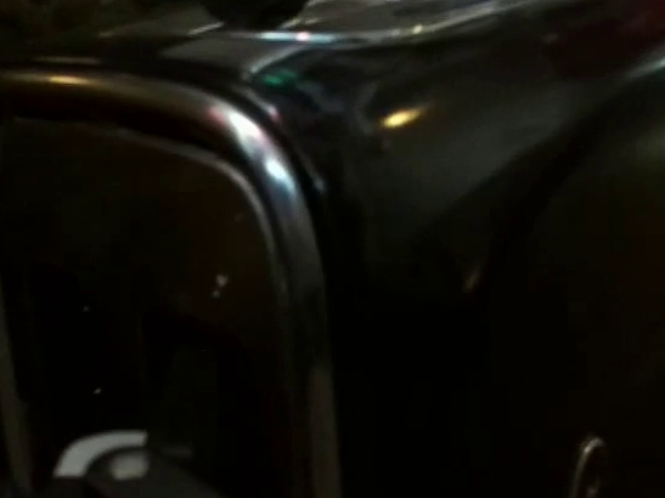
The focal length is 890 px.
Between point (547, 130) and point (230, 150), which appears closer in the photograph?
point (230, 150)

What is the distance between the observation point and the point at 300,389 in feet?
0.489

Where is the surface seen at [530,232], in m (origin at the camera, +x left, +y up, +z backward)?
(-0.038, 0.003, -0.173)

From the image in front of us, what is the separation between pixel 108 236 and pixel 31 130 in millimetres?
28

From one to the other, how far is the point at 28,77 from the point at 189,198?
48 millimetres

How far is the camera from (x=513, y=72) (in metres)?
0.175

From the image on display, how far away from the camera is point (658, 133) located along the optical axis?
19.5cm

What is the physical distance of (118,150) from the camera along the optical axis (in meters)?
0.162

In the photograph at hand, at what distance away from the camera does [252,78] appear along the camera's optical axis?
0.506ft

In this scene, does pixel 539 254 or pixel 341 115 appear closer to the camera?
pixel 341 115

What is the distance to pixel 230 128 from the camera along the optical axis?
147mm

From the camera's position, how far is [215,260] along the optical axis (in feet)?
0.504

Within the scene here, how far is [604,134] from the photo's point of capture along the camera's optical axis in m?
0.183

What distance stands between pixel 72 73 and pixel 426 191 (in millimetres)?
71

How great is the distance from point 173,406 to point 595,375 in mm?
104

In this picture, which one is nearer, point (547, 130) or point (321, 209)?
point (321, 209)

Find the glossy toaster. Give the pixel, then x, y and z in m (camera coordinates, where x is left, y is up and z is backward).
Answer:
(554, 247), at (-0.044, 0.000, -0.179)

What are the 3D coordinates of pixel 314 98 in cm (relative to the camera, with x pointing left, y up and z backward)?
(0.3, 2.5, -15.3)
